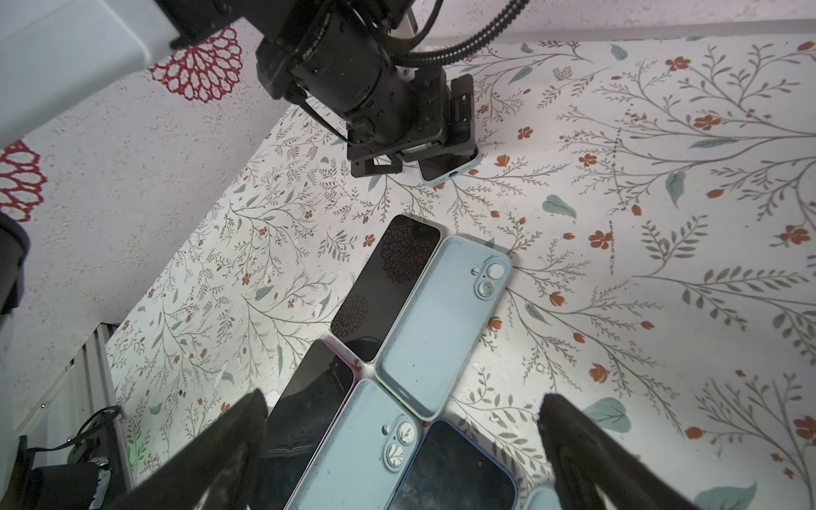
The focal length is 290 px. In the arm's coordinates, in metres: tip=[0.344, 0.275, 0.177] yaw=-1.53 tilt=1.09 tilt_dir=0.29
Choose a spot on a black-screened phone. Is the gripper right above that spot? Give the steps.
Black-screened phone: at (454, 477)
Going straight down, the gripper lands at: (492, 428)
Offset right in the image: about -0.030 m
Offset up in the image: about -0.028 m
Image right, in the arm's axes = (cos(yaw), sin(yaw)) = (cos(-1.53), sin(-1.53)) = (0.041, -0.999)
Image up, in the arm's axes = (-sin(yaw), cos(yaw)) = (0.999, 0.041)
Move = offset right * image right + offset up * image up = -0.030 * (0.041, -0.999) + (-0.028) * (0.999, 0.041) = (-0.029, 0.029) m
New position = tip + move = (0.344, 0.275) + (-0.029, 0.029) = (0.315, 0.304) m
Length of the move = sqrt((-0.029)^2 + 0.029^2) = 0.041 m
Lined up (within 0.02 m)? 0.041 >= 0.02, so no
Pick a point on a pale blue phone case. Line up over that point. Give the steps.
Pale blue phone case: at (420, 362)
Going straight down, the gripper lands at: (492, 428)
Offset right in the image: about -0.056 m
Offset up in the image: about 0.049 m
Image right, in the arm's axes = (cos(yaw), sin(yaw)) = (cos(-1.53), sin(-1.53)) = (0.041, -0.999)
Image up, in the arm's axes = (-sin(yaw), cos(yaw)) = (0.999, 0.041)
Move = offset right * image right + offset up * image up = -0.056 * (0.041, -0.999) + 0.049 * (0.999, 0.041) = (0.047, 0.058) m
New position = tip + move = (0.344, 0.275) + (0.047, 0.058) = (0.391, 0.333) m
Length of the move = sqrt(0.047^2 + 0.058^2) = 0.075 m
Lined up to begin with (within 0.02 m)? 0.075 >= 0.02, so no
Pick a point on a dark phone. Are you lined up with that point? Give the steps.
Dark phone: at (364, 319)
Going straight down, the gripper lands at: (492, 428)
Offset right in the image: about -0.115 m
Offset up in the image: about 0.094 m
Image right, in the arm's axes = (cos(yaw), sin(yaw)) = (cos(-1.53), sin(-1.53)) = (0.041, -0.999)
Image up, in the arm's axes = (-sin(yaw), cos(yaw)) = (0.999, 0.041)
Move = offset right * image right + offset up * image up = -0.115 * (0.041, -0.999) + 0.094 * (0.999, 0.041) = (0.089, 0.119) m
New position = tip + move = (0.344, 0.275) + (0.089, 0.119) = (0.433, 0.394) m
Length of the move = sqrt(0.089^2 + 0.119^2) = 0.149 m
Lined up (within 0.02 m)? 0.149 >= 0.02, so no
